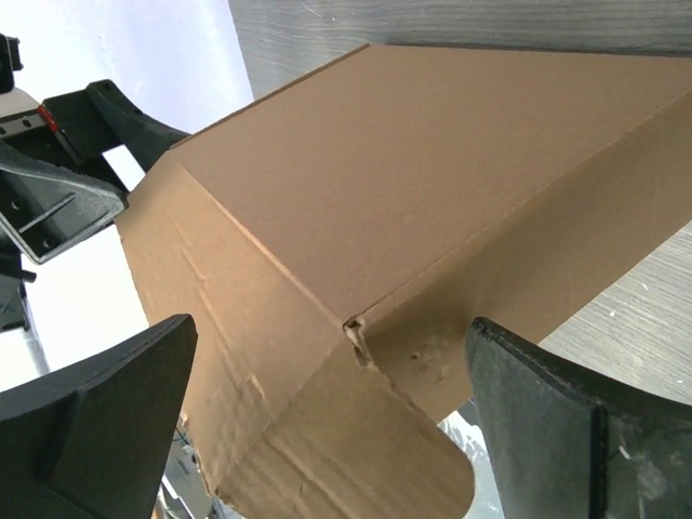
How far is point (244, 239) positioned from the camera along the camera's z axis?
179 mm

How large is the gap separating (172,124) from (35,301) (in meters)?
0.36

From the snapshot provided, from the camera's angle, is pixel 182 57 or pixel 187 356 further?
pixel 182 57

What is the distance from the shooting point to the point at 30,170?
27.5 cm

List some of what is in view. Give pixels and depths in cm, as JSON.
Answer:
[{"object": "box", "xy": [446, 162], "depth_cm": 17.8}]

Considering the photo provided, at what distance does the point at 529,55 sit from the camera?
24.0 centimetres

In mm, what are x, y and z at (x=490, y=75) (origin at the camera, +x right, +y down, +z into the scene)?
(72, -92, 235)

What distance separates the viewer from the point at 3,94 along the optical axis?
331mm

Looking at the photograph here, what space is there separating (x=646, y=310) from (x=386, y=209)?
0.19m

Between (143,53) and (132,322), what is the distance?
1.500ft

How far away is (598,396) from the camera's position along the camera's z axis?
80mm

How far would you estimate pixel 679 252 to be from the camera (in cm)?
23.7

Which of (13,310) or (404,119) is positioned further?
(13,310)

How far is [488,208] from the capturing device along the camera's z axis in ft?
0.48

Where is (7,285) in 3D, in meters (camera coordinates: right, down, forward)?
(-0.289, 0.023, 0.388)

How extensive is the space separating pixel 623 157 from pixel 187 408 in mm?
169

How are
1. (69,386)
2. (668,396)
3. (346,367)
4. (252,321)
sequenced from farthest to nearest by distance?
(668,396)
(252,321)
(346,367)
(69,386)

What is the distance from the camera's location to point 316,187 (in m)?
0.19
